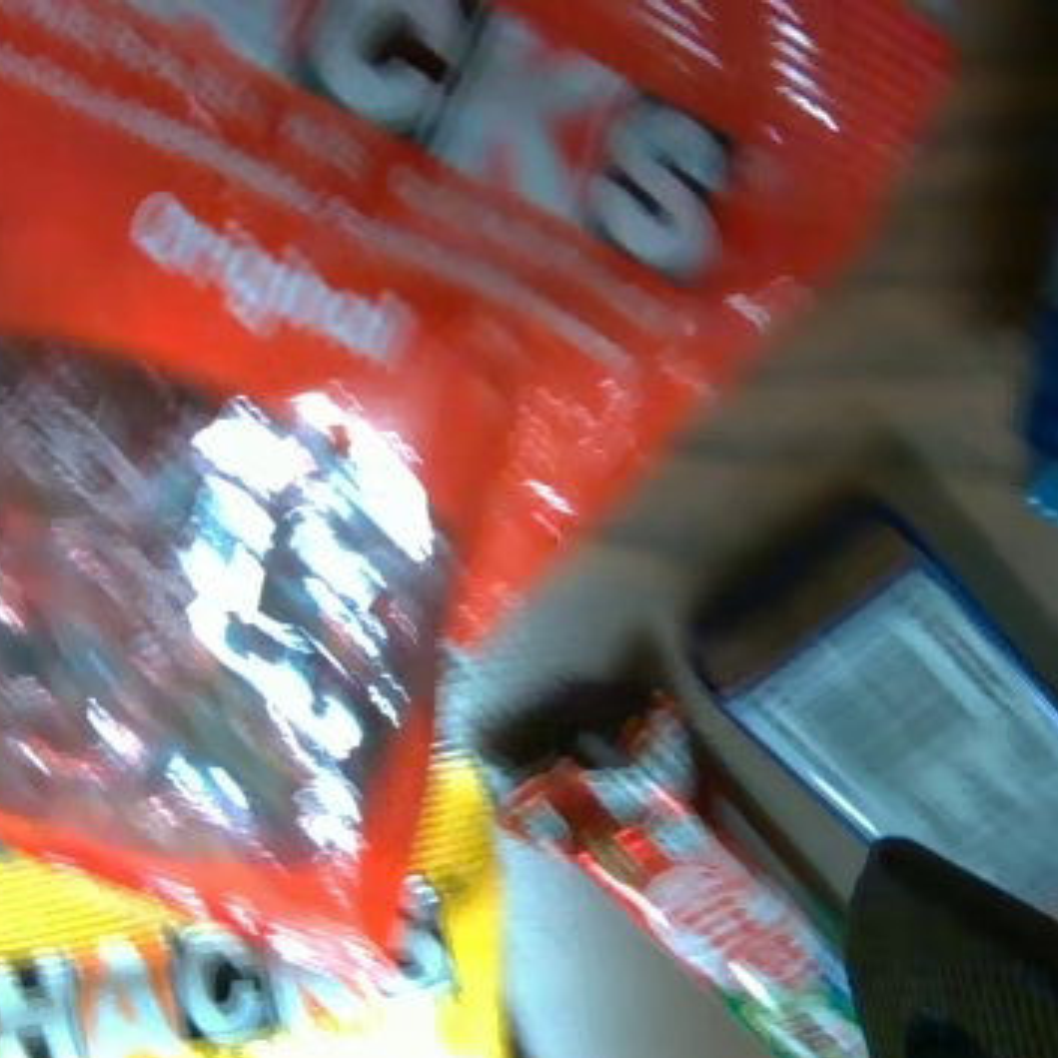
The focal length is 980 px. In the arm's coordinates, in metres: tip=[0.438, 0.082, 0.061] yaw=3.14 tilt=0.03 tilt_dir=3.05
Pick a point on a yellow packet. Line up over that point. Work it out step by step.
Yellow packet: at (109, 990)
Spot straight below the gripper: (377, 650)
Offset right in the picture ≈ -0.051 m
Offset up in the picture ≈ -0.084 m
Picture right, in the arm's axes = (cos(yaw), sin(yaw)) = (cos(3.14), sin(3.14)) = (-1.000, 0.002)
Picture up, in the arm's axes = (-sin(yaw), cos(yaw)) = (-0.002, -1.000)
Move = offset right * picture right + offset up * picture up = -0.051 * (-1.000, 0.002) + (-0.084) * (-0.002, -1.000) = (0.051, 0.084) m
Target = tip + move = (0.438, 0.082) + (0.051, 0.084) = (0.489, 0.166) m
Distance to move = sqrt(0.051^2 + 0.084^2) = 0.098 m
Lined up before moving (within 0.02 m)? 0.098 >= 0.02, so no
